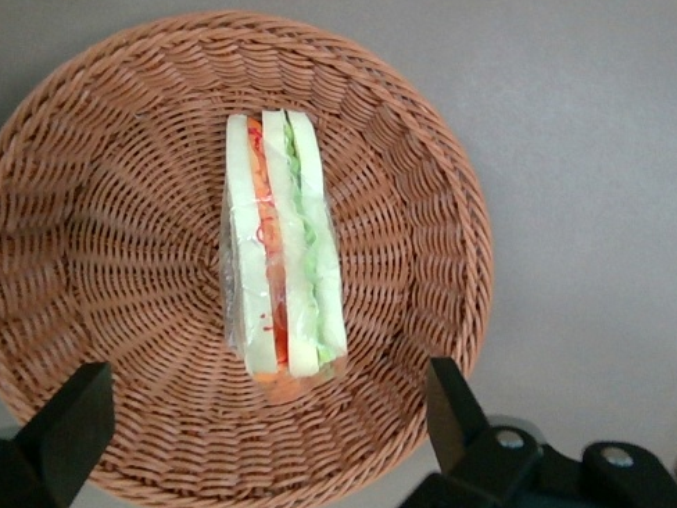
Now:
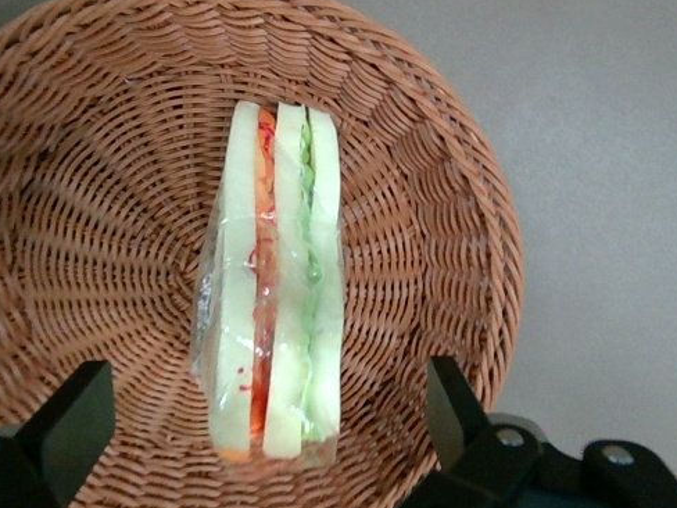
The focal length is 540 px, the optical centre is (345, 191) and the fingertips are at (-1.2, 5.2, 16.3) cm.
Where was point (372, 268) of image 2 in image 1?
[365, 236]
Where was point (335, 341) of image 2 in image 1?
[334, 285]
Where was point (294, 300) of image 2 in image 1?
[297, 258]
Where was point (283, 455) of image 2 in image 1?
[306, 374]
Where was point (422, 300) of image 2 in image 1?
[414, 258]
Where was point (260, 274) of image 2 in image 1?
[267, 244]
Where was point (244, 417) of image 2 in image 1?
[271, 349]
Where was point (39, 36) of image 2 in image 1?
[63, 91]
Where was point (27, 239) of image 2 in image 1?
[76, 261]
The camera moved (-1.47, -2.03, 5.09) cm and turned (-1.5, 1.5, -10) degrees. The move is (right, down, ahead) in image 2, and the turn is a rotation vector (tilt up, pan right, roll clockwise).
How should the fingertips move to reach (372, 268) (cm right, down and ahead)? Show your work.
Same point in image 1: (365, 236)
Lens distortion: small
Corrected for the turn = (365, 236) rotated by (1.5, -1.5, 10) degrees = (344, 223)
Shift in y = 223 - 268 = -45 px
Pixels from centre = 223 - 191 = 32 px
Depth = (focal length * move down - pixels from centre * move ahead) / shift = (540 * (-2.03) - 32 * 5.09) / (-45) = (-1096.2 - 162.88) / (-45) = -1259.08 / (-45) = 28.0 cm
Right of the camera = (x - centre x) * depth / focal length = (372 - 345) * 28.0 / 540 = 1.4 cm
Down from the camera = (y - centre y) * depth / focal length = (268 - 191) * 28.0 / 540 = 4.0 cm
Offset = (right, down, depth) - fingertips = (1.4, 4.0, 28.0) - (-1.2, 5.2, 16.3) = (2.6, -1.2, 11.7) cm
Between the fingers? no
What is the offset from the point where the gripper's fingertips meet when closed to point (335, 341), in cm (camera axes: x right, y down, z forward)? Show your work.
Same point in image 1: (334, 285)
Lens distortion: small
Corrected for the turn = (334, 285) rotated by (1.5, -1.5, 10) degrees = (305, 266)
Shift in y = 266 - 341 = -75 px
Pixels from centre = 266 - 191 = 75 px
Depth = (focal length * move down - pixels from centre * move ahead) / shift = (540 * (-2.03) - 75 * 5.09) / (-75) = (-1096.2 - 381.75) / (-75) = -1477.95 / (-75) = 19.7 cm
Right of the camera = (x - centre x) * depth / focal length = (335 - 345) * 19.7 / 540 = -0.4 cm
Down from the camera = (y - centre y) * depth / focal length = (341 - 191) * 19.7 / 540 = 5.5 cm
Offset = (right, down, depth) - fingertips = (-0.4, 5.5, 19.7) - (-1.2, 5.2, 16.3) = (0.8, 0.3, 3.4) cm
Between the fingers? no
